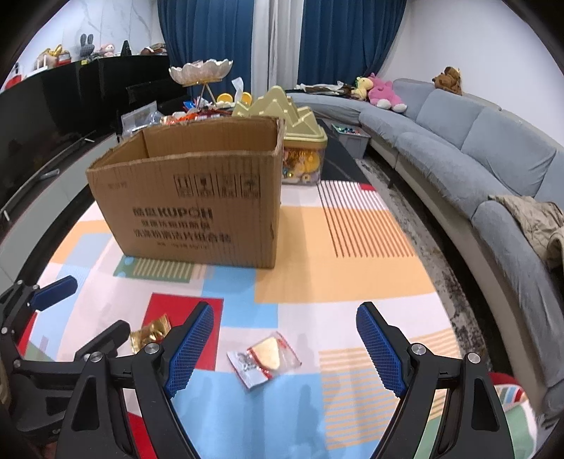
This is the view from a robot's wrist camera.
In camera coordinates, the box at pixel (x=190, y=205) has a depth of 19.6 cm.
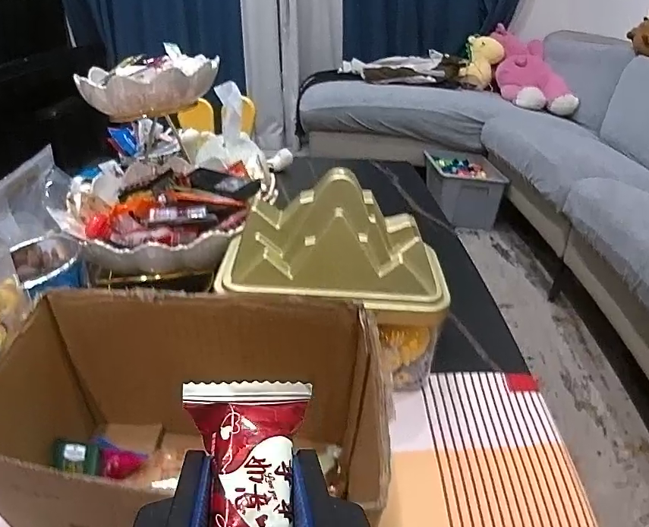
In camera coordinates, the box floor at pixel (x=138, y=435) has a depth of 35.1 cm.
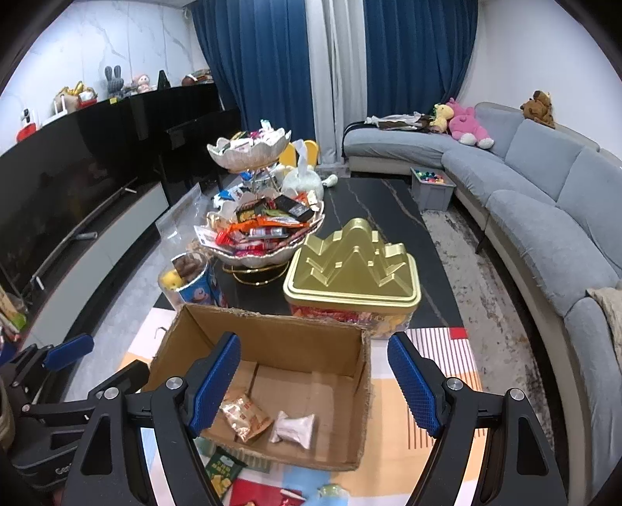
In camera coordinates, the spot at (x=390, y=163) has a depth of 162.9 cm.
